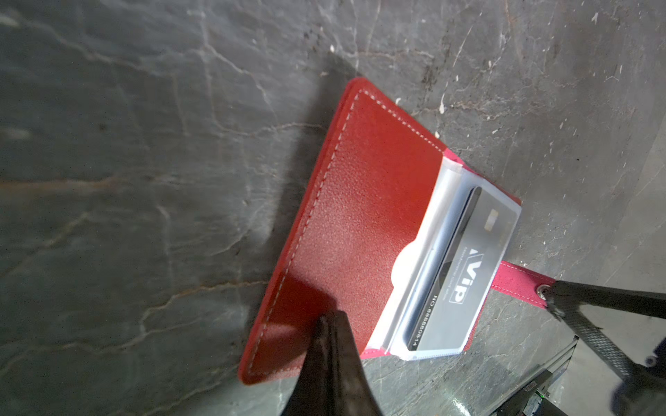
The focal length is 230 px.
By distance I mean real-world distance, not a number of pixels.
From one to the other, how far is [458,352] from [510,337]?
0.156 meters

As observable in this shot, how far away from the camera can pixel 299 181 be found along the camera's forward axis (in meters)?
0.079

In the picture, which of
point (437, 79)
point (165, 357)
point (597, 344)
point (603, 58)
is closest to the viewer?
point (165, 357)

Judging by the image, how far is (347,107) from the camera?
0.075m

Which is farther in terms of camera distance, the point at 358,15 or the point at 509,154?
the point at 509,154

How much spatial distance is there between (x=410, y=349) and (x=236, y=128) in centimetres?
12.6

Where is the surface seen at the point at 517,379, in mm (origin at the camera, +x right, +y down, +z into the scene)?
(245, 226, 310)

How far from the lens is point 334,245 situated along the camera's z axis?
85 mm

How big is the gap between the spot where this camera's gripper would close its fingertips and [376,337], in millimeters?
31

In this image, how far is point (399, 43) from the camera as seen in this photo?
8.7 cm

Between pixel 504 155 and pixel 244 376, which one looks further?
pixel 504 155

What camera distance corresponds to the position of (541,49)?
14.3 cm

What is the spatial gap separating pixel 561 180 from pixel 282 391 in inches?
10.91

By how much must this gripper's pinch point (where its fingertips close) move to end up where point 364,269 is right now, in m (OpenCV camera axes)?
(0.014, -0.023, 0.001)

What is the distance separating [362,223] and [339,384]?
1.85 inches

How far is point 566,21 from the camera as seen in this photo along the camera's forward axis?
0.495ft

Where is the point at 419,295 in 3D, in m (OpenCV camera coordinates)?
(0.044, 0.046, 0.116)

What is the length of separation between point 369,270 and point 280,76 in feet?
0.245

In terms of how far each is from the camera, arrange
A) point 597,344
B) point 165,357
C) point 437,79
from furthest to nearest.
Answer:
point 597,344, point 437,79, point 165,357

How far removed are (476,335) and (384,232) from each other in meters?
0.172

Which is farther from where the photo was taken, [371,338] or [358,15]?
[371,338]

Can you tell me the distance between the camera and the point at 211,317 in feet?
0.243

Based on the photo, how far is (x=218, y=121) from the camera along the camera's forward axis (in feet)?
0.206

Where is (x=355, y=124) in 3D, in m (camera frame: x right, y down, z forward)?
(0.007, -0.022, 0.076)

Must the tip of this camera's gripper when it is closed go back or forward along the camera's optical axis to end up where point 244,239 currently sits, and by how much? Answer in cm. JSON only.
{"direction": "back", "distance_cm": 2.0}

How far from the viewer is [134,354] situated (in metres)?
0.065

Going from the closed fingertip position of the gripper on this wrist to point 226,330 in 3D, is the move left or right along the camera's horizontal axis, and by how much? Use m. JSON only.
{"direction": "left", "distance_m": 0.035}
